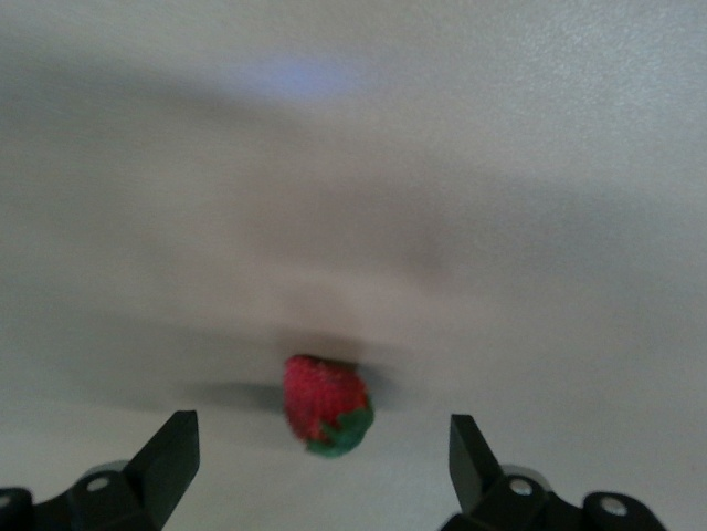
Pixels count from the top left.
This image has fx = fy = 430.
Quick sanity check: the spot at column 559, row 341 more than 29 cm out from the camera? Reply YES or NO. NO
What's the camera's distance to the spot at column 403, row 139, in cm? ~14.3 cm
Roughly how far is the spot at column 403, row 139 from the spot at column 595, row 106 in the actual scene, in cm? ~6.6 cm
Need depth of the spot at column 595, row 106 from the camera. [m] ~0.143 m
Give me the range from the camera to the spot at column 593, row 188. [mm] ~155 mm
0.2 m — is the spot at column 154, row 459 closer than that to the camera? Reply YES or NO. YES
